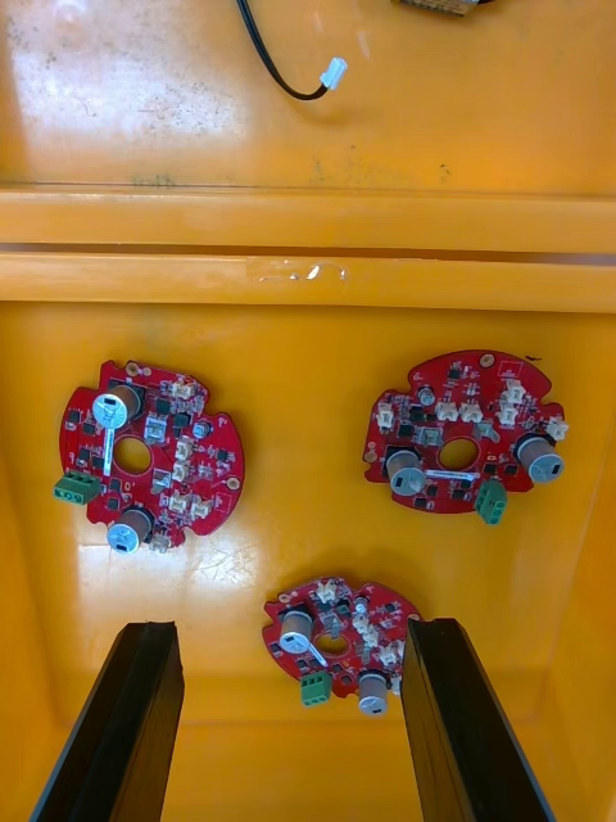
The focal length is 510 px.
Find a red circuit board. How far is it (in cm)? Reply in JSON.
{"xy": [217, 466], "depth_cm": 23.6}
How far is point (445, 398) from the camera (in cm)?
22.7
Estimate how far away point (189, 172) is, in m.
0.206
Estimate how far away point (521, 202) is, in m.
0.152
